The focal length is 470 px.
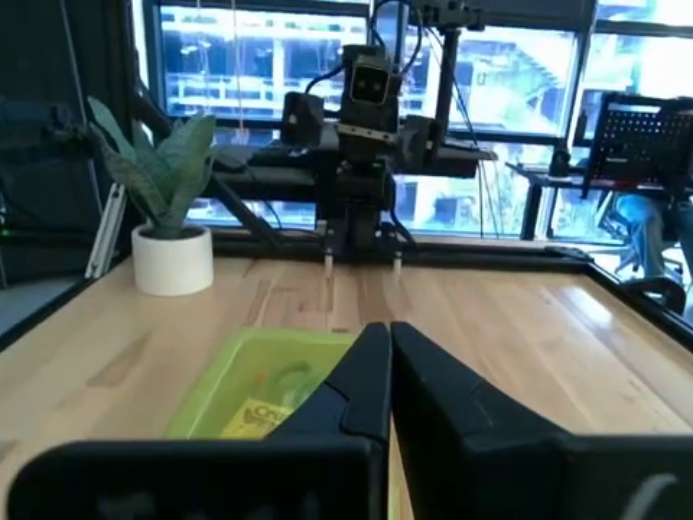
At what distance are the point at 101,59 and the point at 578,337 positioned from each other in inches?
28.86

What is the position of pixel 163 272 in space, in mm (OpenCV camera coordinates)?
(-225, 15, 577)

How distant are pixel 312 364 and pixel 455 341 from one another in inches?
7.78

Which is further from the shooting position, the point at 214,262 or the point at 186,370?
the point at 214,262

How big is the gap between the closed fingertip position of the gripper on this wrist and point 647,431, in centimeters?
38.6

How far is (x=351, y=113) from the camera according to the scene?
55.5 centimetres

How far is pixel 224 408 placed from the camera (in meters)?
0.312

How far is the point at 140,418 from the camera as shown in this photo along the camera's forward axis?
0.367 m

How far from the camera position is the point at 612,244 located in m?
3.048

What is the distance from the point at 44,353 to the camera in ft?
1.471

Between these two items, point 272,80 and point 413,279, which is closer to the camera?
point 413,279

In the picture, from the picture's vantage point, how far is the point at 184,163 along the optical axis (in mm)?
556

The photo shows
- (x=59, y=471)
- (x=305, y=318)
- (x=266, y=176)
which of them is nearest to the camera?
(x=59, y=471)

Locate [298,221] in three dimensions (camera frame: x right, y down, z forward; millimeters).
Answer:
(-117, -93, 1146)

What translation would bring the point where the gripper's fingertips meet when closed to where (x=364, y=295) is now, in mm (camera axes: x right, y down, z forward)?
(13, 28, 516)

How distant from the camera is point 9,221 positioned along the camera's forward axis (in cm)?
74.7

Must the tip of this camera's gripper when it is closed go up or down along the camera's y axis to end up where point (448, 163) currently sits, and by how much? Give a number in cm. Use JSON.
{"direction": "up", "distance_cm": 13.9}

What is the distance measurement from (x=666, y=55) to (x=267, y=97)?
2.837 metres

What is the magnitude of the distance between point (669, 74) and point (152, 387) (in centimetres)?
394.8

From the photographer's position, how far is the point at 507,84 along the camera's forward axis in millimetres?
3439

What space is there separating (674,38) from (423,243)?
348.9cm

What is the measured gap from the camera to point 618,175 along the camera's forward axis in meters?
2.341

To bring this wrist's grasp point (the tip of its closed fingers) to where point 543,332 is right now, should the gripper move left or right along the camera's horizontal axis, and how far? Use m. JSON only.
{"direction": "right", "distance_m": 0.221}

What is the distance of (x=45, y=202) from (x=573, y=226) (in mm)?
3249

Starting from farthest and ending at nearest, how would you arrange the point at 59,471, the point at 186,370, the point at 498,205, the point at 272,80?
the point at 272,80
the point at 498,205
the point at 186,370
the point at 59,471

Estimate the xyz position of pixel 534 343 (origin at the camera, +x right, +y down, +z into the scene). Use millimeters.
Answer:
(212, 94, 522)

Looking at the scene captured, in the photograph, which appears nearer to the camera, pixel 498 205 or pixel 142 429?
pixel 142 429
